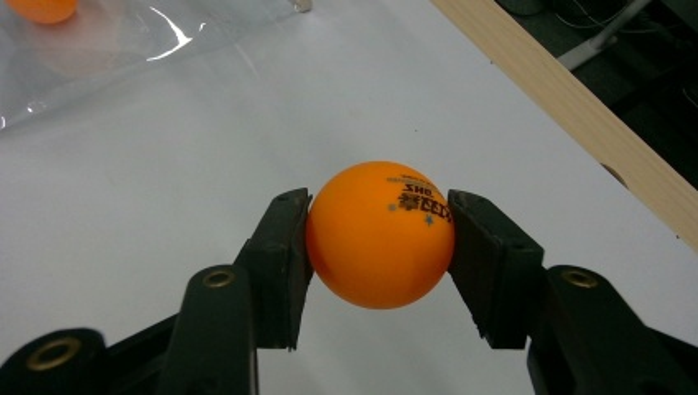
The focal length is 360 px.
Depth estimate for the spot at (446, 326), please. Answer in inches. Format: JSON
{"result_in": 8.4}
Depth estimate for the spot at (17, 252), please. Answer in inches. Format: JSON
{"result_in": 7.3}
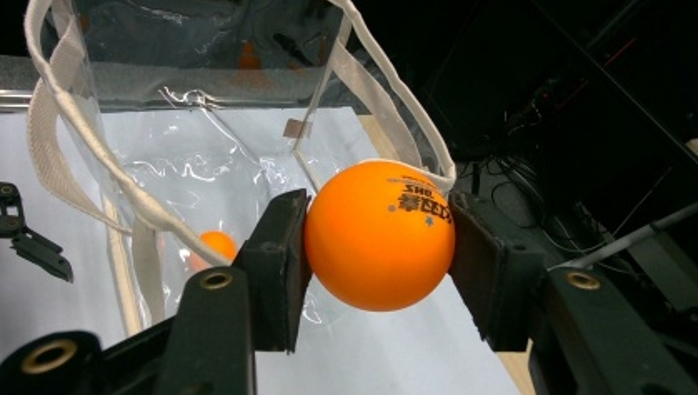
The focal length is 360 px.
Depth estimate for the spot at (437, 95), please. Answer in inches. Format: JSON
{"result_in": 59.5}
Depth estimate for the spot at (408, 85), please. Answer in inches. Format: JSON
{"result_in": 59.6}
